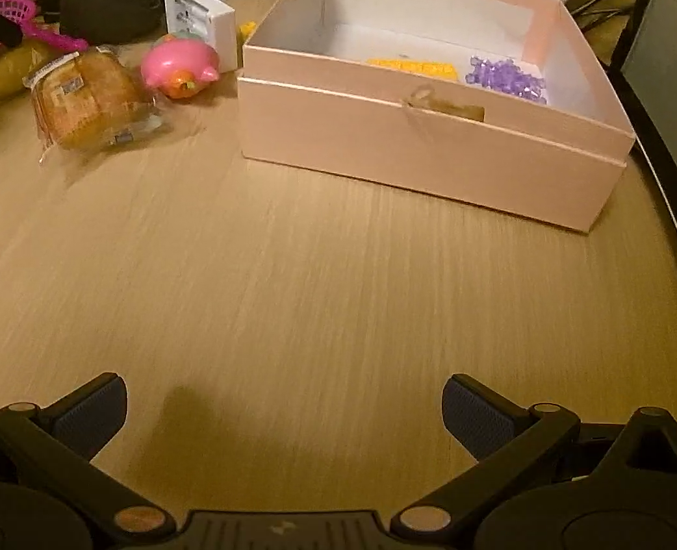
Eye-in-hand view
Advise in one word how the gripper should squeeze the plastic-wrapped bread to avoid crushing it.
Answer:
Gently
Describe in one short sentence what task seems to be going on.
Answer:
Small items seem to be getting sorted into or out of an open box on a table.
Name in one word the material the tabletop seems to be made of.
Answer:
Wood
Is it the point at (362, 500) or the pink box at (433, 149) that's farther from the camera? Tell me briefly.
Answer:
It would be the pink box at (433, 149).
